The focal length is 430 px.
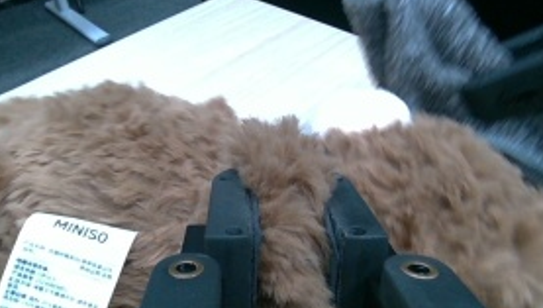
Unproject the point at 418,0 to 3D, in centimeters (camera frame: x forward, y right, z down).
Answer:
(21.6, 7.1, -7.4)

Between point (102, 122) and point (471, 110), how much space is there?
6.82 inches

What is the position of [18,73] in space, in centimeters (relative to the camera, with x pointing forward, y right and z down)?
(156.1, -95.5, -30.4)

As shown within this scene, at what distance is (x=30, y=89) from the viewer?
0.393 m

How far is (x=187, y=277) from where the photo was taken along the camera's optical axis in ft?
0.227

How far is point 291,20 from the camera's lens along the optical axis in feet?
1.663

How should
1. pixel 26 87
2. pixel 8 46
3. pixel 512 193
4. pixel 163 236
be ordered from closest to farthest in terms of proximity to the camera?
pixel 163 236 → pixel 512 193 → pixel 26 87 → pixel 8 46

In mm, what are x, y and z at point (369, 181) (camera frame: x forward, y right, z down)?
(142, 32, 9)

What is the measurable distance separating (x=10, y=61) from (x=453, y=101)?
1820 millimetres

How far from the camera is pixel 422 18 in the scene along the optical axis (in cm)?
21.7

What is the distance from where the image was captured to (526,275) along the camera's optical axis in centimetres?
14.3

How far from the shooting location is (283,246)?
0.288 feet

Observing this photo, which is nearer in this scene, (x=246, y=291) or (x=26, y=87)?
(x=246, y=291)

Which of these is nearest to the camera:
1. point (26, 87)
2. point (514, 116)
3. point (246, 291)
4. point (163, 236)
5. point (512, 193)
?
point (246, 291)

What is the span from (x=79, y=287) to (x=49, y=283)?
0.035 ft

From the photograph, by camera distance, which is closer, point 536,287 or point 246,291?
point 246,291

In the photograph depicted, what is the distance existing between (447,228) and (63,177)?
0.438 ft

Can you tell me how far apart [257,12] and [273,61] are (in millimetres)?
115

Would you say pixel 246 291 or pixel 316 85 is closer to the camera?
pixel 246 291

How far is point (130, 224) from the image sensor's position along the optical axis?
140 mm

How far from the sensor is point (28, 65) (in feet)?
5.250

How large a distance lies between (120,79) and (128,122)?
26.6 cm

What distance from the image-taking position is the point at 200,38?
472 mm
